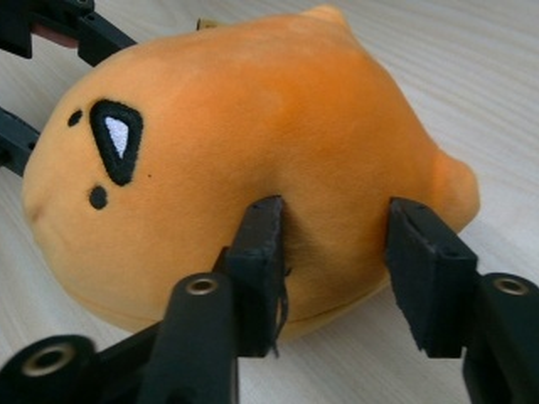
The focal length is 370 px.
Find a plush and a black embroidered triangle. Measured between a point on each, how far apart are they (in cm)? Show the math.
Plush: pixel (229, 115), depth ≈ 8.6 cm
Black embroidered triangle: pixel (115, 120), depth ≈ 9.0 cm
Gap across the image ≈ 2.9 cm
Depth gap = 9.0 − 8.6 = 0.4 cm
Distance = √(gap across the image² + depth gap²) = √(2.9² + 0.4²) = 2.9 cm
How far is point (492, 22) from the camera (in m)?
0.231
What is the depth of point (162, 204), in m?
0.090
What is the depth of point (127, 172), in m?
0.090
